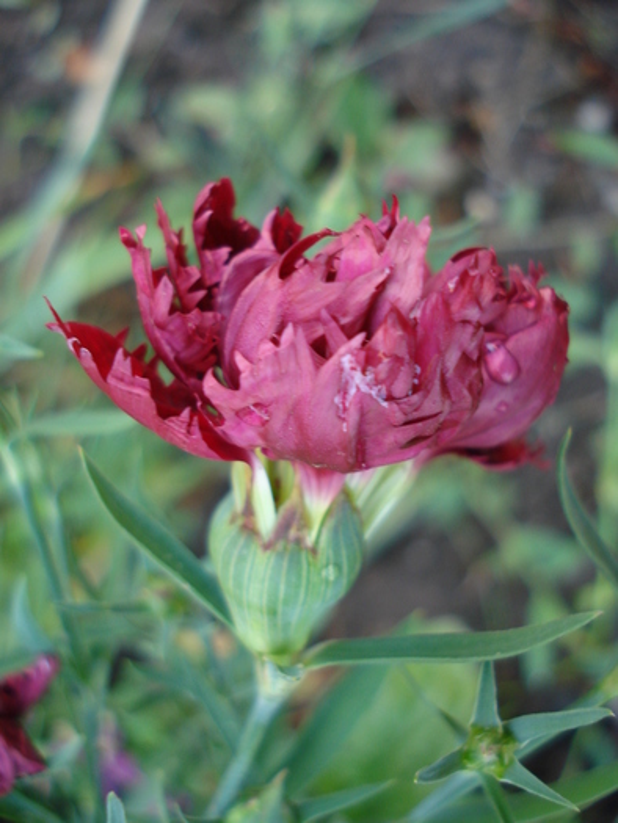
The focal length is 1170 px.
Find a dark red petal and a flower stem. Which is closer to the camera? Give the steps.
Dark red petal: at (146, 392), depth ≈ 10.7 cm
Flower stem: at (253, 732), depth ≈ 13.1 cm
Comparison: 10.7 < 13.1
Closer to the camera: dark red petal
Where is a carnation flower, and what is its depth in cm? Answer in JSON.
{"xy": [330, 344], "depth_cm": 10.6}
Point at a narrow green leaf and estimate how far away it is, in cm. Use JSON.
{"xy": [444, 646], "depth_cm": 11.4}
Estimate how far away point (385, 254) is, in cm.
10.8
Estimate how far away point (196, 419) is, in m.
0.108
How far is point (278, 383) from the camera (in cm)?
10.4
